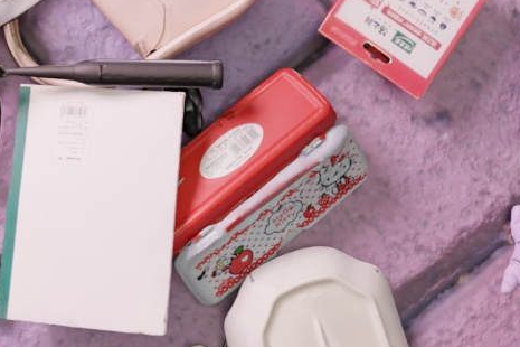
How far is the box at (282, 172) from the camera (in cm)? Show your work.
Endpoints: (175, 269), (348, 127)
Physical size ~ 20.3 cm
Size in pixels = sqrt((348 - 175)**2 + (269 - 127)**2) = 224 px
Focal length ~ 1030 px
Depth = focal length * physical size / size in pixels = 1030 * 20.3 / 224 = 93.3 cm
